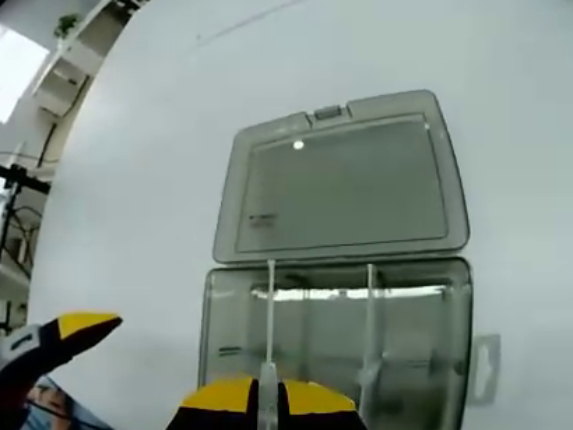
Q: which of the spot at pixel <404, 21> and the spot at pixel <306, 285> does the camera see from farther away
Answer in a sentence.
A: The spot at pixel <404, 21> lies farther out.
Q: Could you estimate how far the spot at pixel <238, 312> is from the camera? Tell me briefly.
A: Somewhere near 8 inches.
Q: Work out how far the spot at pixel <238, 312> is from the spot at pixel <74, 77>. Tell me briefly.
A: roughly 194 inches
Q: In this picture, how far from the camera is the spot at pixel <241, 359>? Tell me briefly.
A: Depth: 8 inches.
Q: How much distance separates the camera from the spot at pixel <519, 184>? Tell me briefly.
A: Maybe 6 inches.
